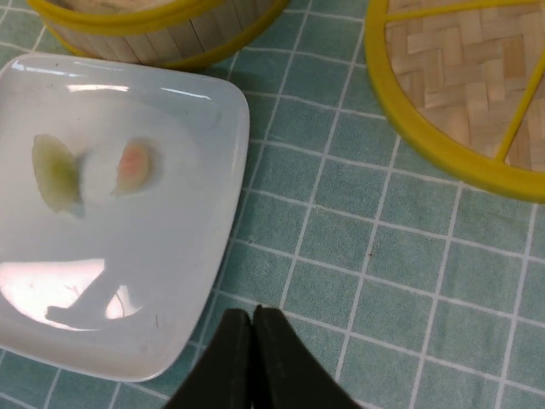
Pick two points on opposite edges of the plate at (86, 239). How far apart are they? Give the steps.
Actual size ≈ 23.7 cm
Edge pixels: (33, 359), (144, 68)
Size in pixels = √((144 - 33)² + (359 - 68)²) = 311 px
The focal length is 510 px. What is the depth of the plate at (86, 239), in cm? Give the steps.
Distance = focal length · actual size / size in pixels = 510 · 23.7 / 311 = 38.9 cm
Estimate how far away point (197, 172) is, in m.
0.392
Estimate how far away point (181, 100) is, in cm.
41.1
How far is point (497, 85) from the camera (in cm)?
33.9
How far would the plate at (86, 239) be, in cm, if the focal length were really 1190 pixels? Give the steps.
Distance = focal length · actual size / size in pixels = 1190 · 23.7 / 311 = 90.7 cm
